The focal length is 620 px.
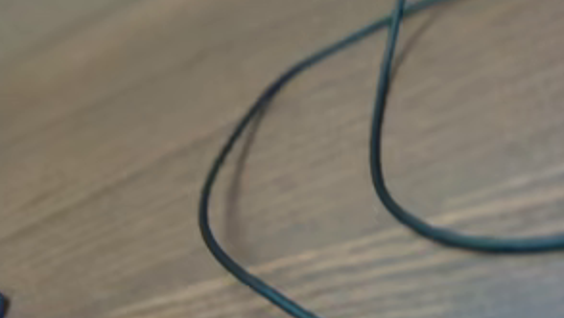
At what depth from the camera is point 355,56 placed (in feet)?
1.224

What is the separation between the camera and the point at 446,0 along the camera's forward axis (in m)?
0.374

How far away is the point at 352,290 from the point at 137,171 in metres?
0.182

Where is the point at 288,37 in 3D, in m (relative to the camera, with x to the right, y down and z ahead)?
(0.004, -0.083, 0.422)

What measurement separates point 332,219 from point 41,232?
0.201 m

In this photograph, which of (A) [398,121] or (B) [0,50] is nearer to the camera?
(A) [398,121]

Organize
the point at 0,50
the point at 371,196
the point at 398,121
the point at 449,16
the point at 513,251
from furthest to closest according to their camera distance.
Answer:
the point at 0,50 > the point at 449,16 > the point at 398,121 > the point at 371,196 > the point at 513,251

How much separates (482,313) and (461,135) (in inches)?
3.65

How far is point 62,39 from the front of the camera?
2.000 ft

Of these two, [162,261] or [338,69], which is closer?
[162,261]

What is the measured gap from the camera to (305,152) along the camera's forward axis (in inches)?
13.11

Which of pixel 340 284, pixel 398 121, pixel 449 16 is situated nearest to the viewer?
pixel 340 284

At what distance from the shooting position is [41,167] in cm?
44.8

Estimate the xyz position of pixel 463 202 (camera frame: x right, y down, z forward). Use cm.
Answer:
(7.6, 1.8, 26.7)

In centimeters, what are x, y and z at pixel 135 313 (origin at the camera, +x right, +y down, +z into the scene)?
(-7.2, 7.5, 30.4)

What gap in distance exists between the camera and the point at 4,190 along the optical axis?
445 millimetres

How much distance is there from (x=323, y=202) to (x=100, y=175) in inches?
6.80

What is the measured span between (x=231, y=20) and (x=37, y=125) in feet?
0.595

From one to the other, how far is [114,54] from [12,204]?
0.165 metres

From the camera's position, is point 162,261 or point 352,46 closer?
point 162,261

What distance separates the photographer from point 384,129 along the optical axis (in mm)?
319

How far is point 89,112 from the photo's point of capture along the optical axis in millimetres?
476

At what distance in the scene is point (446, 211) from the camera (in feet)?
0.879
